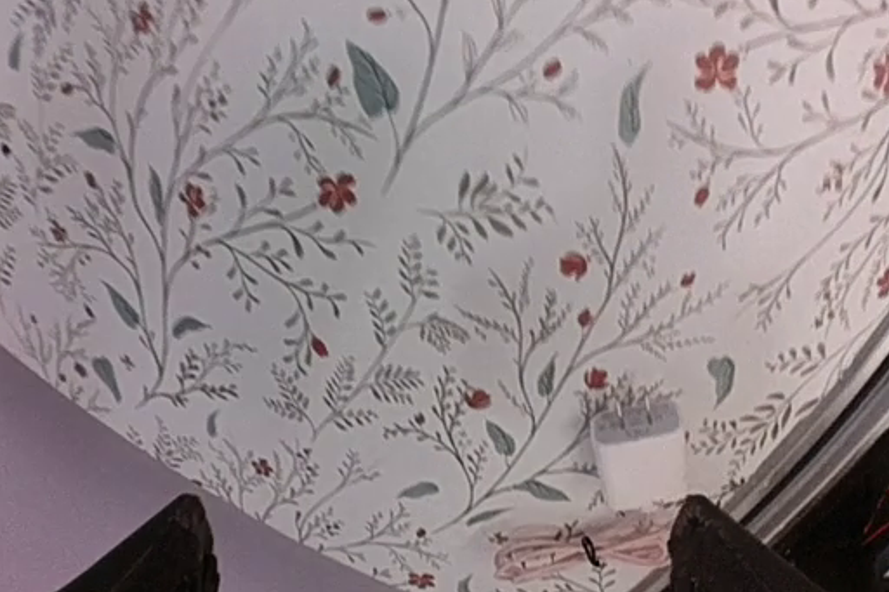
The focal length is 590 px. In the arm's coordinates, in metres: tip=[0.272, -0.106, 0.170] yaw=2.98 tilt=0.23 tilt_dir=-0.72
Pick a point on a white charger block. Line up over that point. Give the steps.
White charger block: at (639, 452)
Where the gripper would land: (517, 241)
Gap right in the image ≈ 0.063 m
Gap up in the image ≈ -0.094 m
Image right, in the arm's axes = (cos(yaw), sin(yaw)) = (cos(2.98), sin(2.98)) = (-0.987, 0.161)
Image up, in the arm's axes = (-sin(yaw), cos(yaw)) = (-0.161, -0.987)
Move = gap right × image right + gap up × image up = 0.063 × (-0.987, 0.161) + (-0.094) × (-0.161, -0.987) = (-0.047, 0.103) m
Target = tip + move = (0.272, -0.106) + (-0.047, 0.103) = (0.225, -0.003) m
Distance to move = √((-0.047)² + 0.103²) = 0.113 m
Lined up before moving (within 0.02 m)? 0.113 ≥ 0.02, so no
